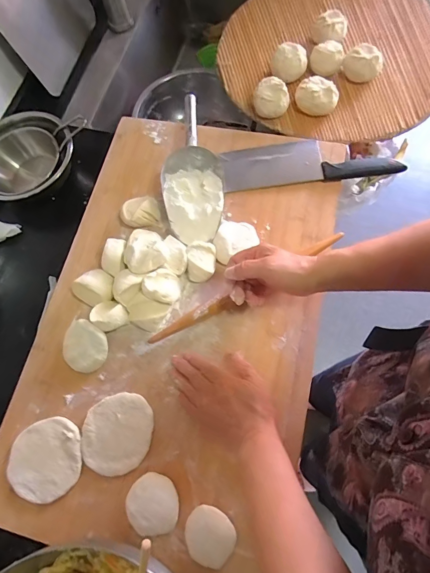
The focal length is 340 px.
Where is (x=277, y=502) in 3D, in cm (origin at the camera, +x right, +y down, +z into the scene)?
(5.8, 19.8, 31.5)

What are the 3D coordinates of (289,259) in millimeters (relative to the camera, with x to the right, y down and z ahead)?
(86, -31, 397)

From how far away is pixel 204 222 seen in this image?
0.517m

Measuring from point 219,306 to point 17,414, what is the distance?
0.316 metres

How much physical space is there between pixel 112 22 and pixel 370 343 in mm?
770

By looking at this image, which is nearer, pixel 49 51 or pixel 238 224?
pixel 238 224

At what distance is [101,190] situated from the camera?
22.47 inches

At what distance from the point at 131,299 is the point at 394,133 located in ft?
1.689

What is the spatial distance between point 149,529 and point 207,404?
0.528 ft

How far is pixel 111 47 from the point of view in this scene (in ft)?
2.324

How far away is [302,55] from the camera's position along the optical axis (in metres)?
0.582

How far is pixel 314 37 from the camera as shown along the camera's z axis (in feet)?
2.062

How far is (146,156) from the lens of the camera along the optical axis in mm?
590

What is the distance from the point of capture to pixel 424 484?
0.670 ft

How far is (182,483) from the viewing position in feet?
1.411

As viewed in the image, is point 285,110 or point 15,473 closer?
point 15,473

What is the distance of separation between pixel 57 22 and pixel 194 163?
40.8 centimetres

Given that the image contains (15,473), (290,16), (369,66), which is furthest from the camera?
(290,16)

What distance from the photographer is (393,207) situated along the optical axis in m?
1.333

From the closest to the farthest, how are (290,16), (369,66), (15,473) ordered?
(15,473)
(369,66)
(290,16)

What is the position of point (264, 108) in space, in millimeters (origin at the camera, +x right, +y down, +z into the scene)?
(84, -299, 576)

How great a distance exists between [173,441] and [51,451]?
0.160 metres

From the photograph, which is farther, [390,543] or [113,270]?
[113,270]
